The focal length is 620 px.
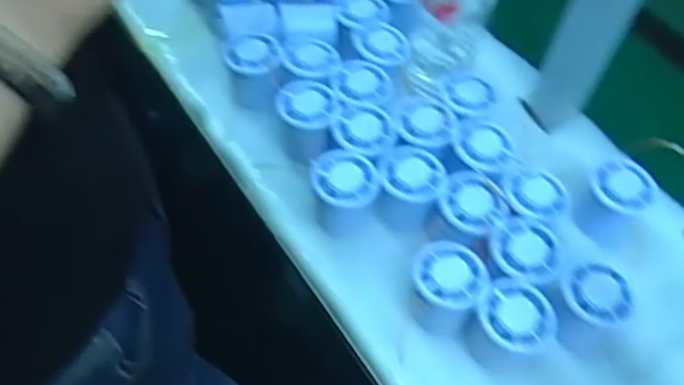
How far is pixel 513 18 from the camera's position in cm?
75.6

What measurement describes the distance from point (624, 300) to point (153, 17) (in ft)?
1.883

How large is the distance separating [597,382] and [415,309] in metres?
0.154

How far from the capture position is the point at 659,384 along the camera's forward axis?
1.620 ft

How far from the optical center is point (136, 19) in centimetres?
72.6

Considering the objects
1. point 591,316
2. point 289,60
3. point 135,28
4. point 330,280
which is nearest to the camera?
point 591,316

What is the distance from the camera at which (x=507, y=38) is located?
748mm

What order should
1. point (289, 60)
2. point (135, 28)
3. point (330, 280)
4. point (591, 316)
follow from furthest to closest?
point (135, 28) > point (289, 60) > point (330, 280) > point (591, 316)

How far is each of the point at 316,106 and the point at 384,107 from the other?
64 millimetres

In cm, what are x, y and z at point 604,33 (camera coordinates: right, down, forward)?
(23.4, -14.2, 55.3)

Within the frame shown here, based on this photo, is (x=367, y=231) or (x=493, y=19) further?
(x=493, y=19)

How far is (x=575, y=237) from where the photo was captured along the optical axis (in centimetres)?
56.8

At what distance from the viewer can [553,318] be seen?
468 millimetres

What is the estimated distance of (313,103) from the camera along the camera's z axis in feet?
1.876

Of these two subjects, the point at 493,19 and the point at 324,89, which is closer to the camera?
the point at 324,89

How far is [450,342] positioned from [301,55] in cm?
30.1

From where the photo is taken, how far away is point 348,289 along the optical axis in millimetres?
524

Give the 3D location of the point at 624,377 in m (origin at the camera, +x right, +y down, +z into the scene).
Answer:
(0.225, 0.147, 0.494)

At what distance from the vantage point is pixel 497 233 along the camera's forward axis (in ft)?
1.662

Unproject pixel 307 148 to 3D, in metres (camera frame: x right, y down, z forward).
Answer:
(-0.032, -0.042, 0.587)

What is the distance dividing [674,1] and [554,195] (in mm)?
536

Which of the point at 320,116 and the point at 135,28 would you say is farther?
the point at 135,28

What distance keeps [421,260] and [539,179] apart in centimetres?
13.6
